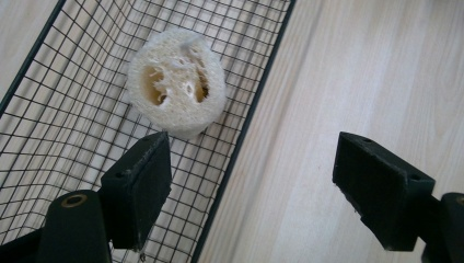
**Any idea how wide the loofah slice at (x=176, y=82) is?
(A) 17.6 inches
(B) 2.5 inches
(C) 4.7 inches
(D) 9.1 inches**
(B)

